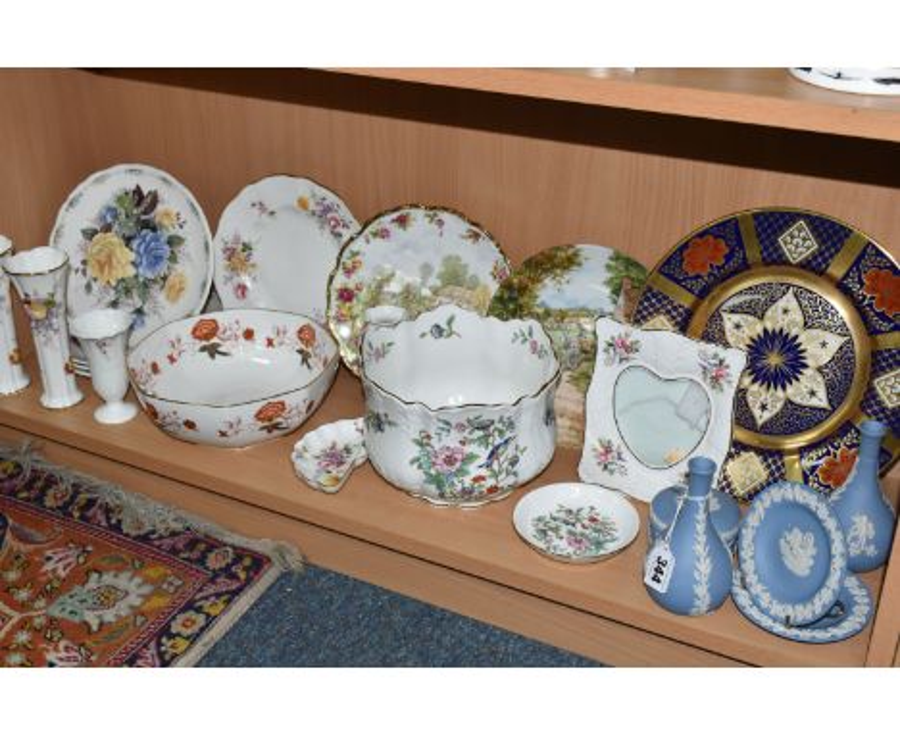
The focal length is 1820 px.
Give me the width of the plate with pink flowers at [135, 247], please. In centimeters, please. Best guess: 19.4 cm.
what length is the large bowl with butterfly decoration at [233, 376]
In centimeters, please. Around 22.5 cm long.
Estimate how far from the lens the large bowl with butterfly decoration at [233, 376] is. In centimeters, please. 200.7 cm or so.
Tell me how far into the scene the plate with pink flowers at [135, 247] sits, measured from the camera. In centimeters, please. Roughly 208.5 cm.
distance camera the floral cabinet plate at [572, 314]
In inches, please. Its depth is about 75.4 in.
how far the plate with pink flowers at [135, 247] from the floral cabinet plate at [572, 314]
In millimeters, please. Best guess: 524 mm.
